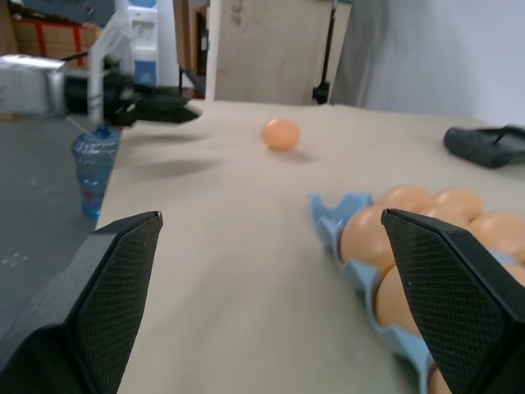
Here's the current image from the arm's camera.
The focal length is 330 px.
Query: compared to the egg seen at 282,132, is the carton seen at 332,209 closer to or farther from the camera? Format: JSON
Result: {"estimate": "closer"}
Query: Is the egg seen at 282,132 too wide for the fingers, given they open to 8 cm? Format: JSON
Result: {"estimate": false}
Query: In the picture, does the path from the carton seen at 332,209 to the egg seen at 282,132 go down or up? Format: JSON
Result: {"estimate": "up"}
